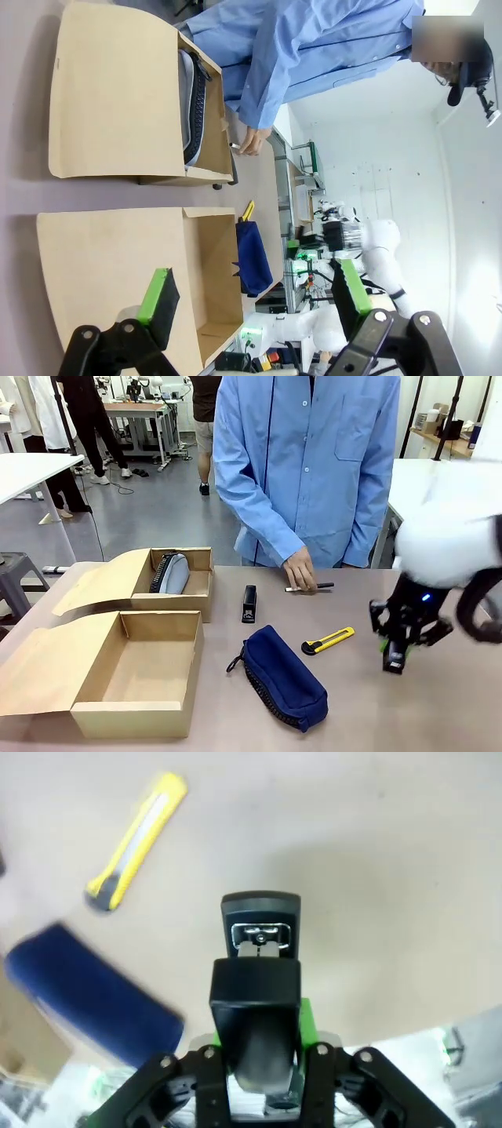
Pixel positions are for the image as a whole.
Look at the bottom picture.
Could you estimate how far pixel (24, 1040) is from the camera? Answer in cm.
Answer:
That's 29.9 centimeters.
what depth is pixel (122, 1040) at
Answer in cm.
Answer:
Close to 23.8 centimeters.
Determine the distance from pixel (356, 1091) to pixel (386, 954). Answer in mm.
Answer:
Roughly 177 millimeters.
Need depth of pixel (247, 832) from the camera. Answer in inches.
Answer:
Roughly 7.9 inches from the viewpoint.
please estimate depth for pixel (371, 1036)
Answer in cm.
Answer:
I'd estimate 29.2 centimeters.
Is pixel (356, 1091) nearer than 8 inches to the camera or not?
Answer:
yep
